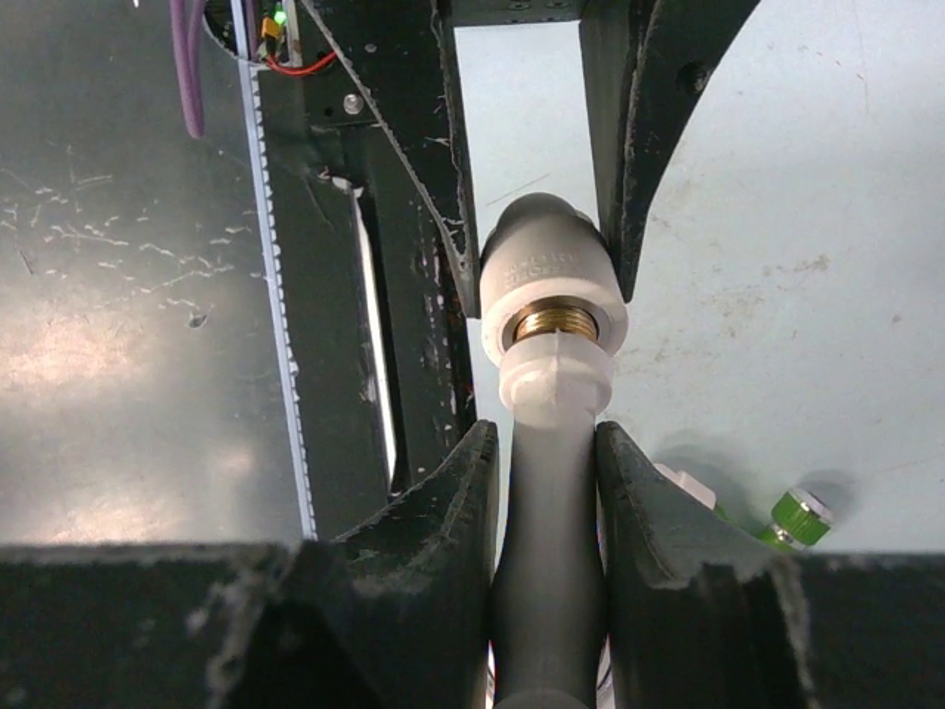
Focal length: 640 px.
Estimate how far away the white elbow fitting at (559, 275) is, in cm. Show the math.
Real size: about 3.5 cm
Edges: (480, 282), (613, 271)
Size in the image = sqrt((613 - 480)^2 + (282 - 271)^2) = 133 px
Distance from the camera = focal length * real size / size in the image = 640 * 3.5 / 133 = 16.8 cm
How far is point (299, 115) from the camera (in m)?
0.462
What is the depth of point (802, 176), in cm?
46.6
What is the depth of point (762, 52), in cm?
45.9
